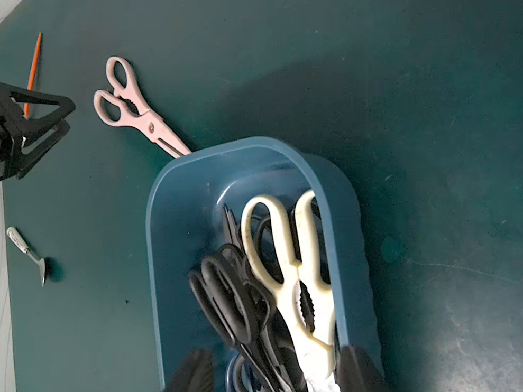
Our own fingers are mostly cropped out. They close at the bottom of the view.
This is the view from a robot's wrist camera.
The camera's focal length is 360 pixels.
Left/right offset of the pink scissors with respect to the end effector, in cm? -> 13.7 cm to the left
